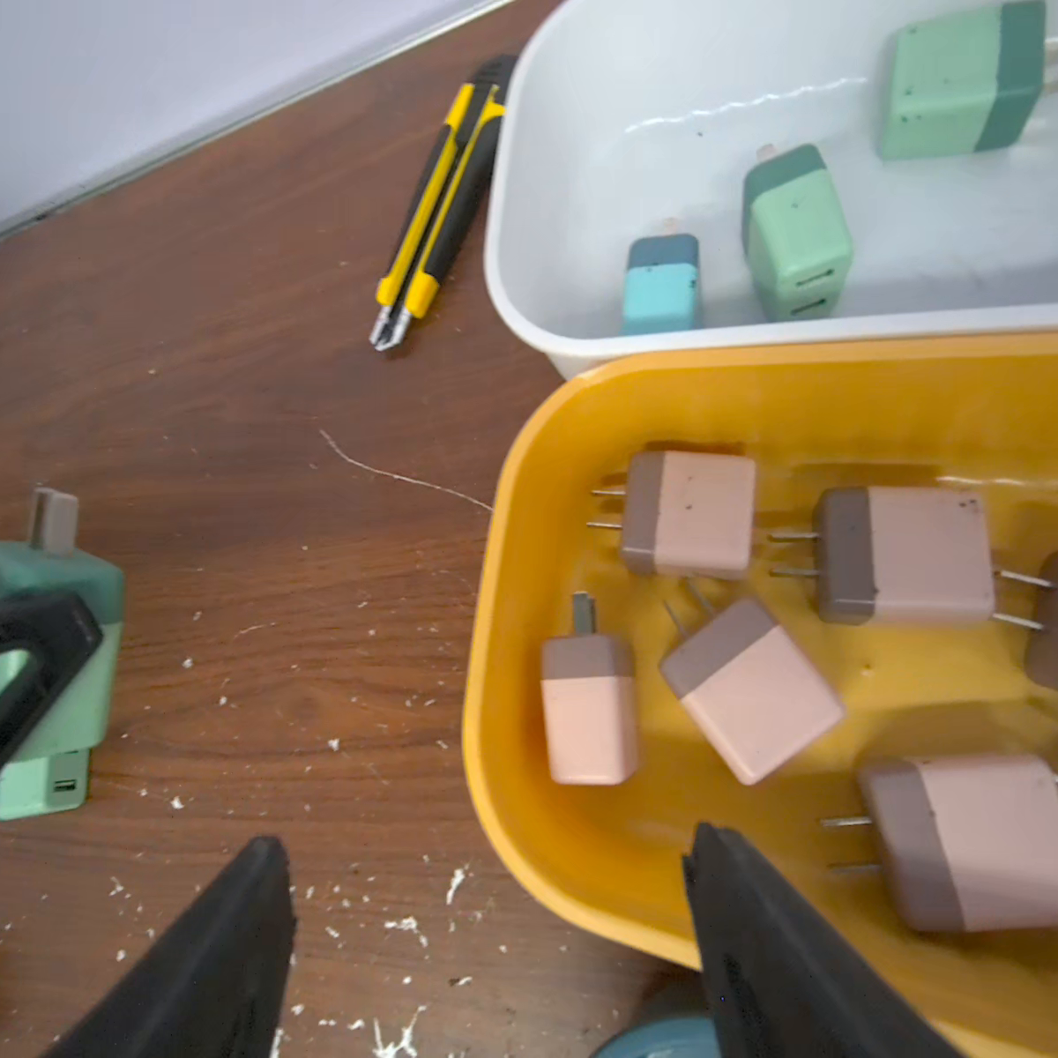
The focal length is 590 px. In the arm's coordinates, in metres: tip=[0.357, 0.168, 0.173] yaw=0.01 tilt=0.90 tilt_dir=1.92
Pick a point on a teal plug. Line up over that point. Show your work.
Teal plug: at (971, 60)
Where the gripper would land: (625, 820)
Offset right in the image ≈ 0.153 m
Offset up in the image ≈ 0.248 m
Image right, in the arm's axes = (cos(yaw), sin(yaw)) = (cos(0.01), sin(0.01)) = (1.000, 0.010)
Image up, in the arm's axes = (-sin(yaw), cos(yaw)) = (-0.010, 1.000)
Move = offset right × image right + offset up × image up = 0.153 × (1.000, 0.010) + 0.248 × (-0.010, 1.000) = (0.151, 0.250) m
New position = tip + move = (0.357, 0.168) + (0.151, 0.250) = (0.508, 0.418) m
Distance to move = √(0.151² + 0.250²) = 0.292 m
Lined up to begin with (within 0.02 m)? 0.292 ≥ 0.02, so no
